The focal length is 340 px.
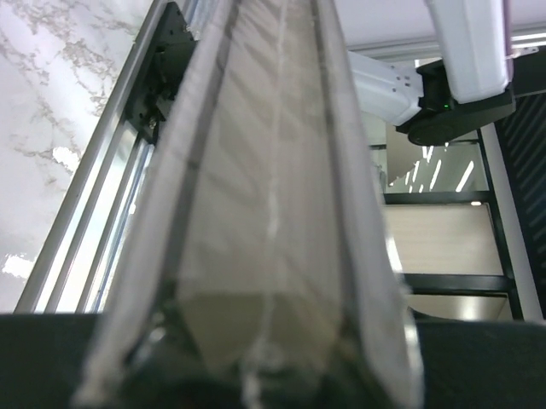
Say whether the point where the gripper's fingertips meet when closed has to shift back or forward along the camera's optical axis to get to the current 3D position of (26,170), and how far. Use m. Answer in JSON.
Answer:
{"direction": "forward", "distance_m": 0.097}

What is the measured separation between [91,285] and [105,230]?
52 mm

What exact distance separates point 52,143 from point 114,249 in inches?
4.51

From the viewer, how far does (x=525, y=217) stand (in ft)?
11.458

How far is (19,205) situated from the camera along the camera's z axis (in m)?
0.240

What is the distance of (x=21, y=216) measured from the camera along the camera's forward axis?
241 millimetres

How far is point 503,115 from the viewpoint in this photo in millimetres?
373

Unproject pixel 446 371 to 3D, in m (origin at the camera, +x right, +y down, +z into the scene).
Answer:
(0.015, 0.015, 0.030)

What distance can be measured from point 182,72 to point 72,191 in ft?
0.619

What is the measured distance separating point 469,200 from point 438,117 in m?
4.034

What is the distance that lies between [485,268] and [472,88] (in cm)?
389.5

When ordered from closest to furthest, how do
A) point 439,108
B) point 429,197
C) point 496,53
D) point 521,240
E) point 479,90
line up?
1. point 496,53
2. point 479,90
3. point 439,108
4. point 521,240
5. point 429,197

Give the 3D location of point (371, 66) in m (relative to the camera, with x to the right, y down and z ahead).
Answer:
(0.111, -0.166, 0.394)

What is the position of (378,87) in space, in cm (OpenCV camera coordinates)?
(11.8, -13.9, 39.1)

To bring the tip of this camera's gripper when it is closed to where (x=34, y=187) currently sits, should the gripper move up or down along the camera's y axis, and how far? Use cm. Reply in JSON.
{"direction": "up", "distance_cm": 3.2}

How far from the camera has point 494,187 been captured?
376.1 centimetres

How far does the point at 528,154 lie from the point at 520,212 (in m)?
0.626

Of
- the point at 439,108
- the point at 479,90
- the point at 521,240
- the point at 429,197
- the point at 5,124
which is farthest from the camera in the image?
the point at 429,197

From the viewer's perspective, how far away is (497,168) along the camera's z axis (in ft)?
12.549

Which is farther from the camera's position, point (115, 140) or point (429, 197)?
point (429, 197)

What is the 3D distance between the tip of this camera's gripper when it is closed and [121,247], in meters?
0.266

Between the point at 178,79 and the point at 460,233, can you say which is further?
the point at 460,233

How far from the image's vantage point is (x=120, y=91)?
1.136 ft

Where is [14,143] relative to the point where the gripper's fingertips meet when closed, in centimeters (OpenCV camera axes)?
(-18.8, -6.3, 8.8)

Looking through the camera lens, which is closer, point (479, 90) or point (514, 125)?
point (479, 90)

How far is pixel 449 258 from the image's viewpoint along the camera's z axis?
12.254 ft

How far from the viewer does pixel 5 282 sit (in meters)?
0.229
